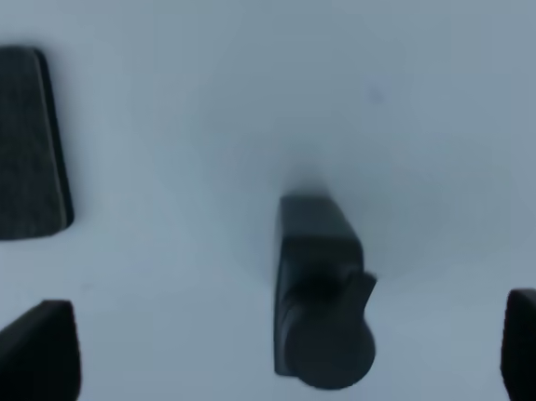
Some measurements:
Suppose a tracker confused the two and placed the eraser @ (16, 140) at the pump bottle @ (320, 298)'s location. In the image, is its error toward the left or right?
right
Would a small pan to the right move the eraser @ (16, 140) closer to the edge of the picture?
yes
